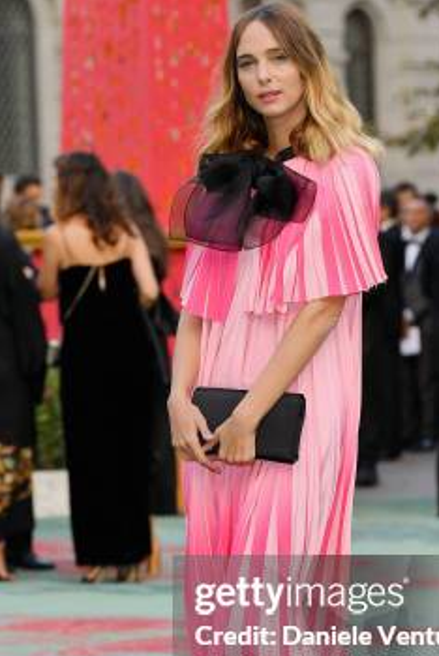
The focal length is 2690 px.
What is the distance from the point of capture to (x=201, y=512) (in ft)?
18.1

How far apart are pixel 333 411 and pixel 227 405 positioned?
216 mm

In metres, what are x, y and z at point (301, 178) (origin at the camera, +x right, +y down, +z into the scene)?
(0.17, -0.31, 5.53)

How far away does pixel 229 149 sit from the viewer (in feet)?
18.9

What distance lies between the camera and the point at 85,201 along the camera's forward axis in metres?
11.8

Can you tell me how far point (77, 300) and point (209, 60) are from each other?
3.94 metres

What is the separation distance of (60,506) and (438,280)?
2634mm

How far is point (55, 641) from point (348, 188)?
4.76 meters

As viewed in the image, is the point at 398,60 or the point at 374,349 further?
the point at 398,60

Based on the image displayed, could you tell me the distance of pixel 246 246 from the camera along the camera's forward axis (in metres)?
5.54

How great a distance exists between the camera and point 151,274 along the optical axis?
11935mm

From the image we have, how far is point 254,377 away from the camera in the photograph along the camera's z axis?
5.55m

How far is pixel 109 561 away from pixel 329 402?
6.66m

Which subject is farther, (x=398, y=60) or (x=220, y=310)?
(x=398, y=60)

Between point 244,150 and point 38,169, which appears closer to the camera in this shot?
point 244,150

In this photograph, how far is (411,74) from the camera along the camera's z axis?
139ft

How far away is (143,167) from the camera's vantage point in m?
15.4

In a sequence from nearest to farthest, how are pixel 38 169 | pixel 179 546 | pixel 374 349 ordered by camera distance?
pixel 179 546, pixel 374 349, pixel 38 169

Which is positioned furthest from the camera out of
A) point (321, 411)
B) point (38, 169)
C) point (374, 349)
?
point (38, 169)

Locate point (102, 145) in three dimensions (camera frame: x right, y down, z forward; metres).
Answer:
(-0.68, -1.06, 15.76)

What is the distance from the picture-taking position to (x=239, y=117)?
5.73 m

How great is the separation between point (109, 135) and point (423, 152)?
26587 millimetres

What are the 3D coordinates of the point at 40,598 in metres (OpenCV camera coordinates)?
(-0.77, 1.16, 11.53)
